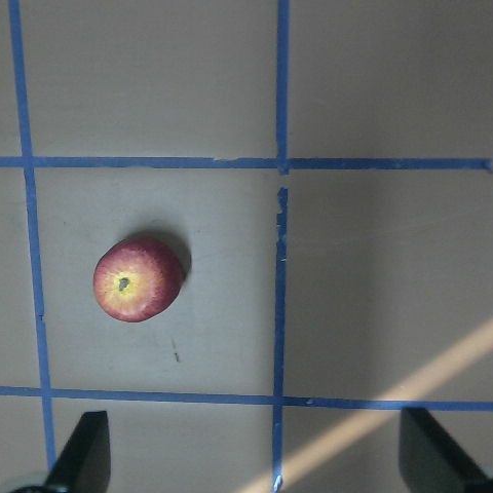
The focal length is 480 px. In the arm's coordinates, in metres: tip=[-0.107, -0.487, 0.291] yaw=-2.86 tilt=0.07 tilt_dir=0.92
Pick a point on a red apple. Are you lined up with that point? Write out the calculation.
Red apple: at (140, 274)
Spot straight below the gripper: (246, 259)
Offset right in the picture ≈ -0.091 m
Offset up in the picture ≈ -0.002 m
Picture right, in the arm's axes = (cos(yaw), sin(yaw)) = (cos(-2.86), sin(-2.86)) = (-0.961, -0.278)
Picture up, in the arm's axes = (-sin(yaw), cos(yaw)) = (0.278, -0.961)
Move = offset right × picture right + offset up × picture up = -0.091 × (-0.961, -0.278) + (-0.002) × (0.278, -0.961) = (0.087, 0.027) m
Target = tip + move = (-0.107, -0.487) + (0.087, 0.027) = (-0.020, -0.460) m
Length of the move = √(0.087² + 0.027²) = 0.091 m
Lined up (within 0.02 m)? 0.091 ≥ 0.02, so no
